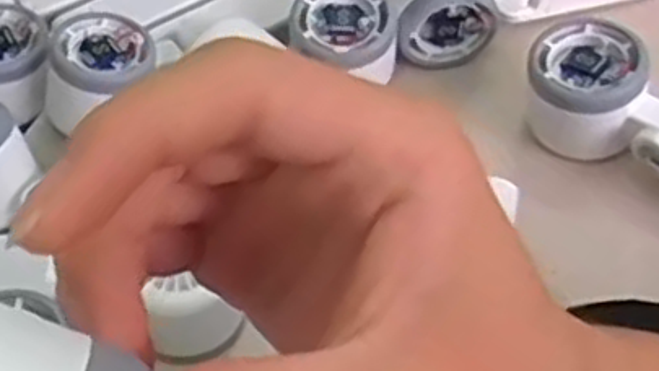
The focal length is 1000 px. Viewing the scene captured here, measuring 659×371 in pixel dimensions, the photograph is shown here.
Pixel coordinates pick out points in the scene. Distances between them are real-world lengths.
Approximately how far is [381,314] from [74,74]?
37.6 cm

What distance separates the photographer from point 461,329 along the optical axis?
188 millimetres

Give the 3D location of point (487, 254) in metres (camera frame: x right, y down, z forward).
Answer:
(0.030, 0.013, 0.195)

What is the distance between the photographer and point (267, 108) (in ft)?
0.57

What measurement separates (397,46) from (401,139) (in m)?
0.40

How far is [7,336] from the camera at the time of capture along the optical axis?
0.14 m

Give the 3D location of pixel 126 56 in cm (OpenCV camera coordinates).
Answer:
(-11.2, -7.1, 54.1)

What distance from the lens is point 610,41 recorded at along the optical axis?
0.53 metres

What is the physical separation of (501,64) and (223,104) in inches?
17.44

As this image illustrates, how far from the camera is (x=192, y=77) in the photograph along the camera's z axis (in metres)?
0.17

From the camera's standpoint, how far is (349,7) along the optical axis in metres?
0.55

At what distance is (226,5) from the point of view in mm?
588

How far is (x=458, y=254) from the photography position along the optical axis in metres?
0.19

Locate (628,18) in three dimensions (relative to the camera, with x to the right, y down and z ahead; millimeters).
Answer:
(175, -99, 601)

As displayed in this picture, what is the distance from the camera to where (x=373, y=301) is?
0.623 feet
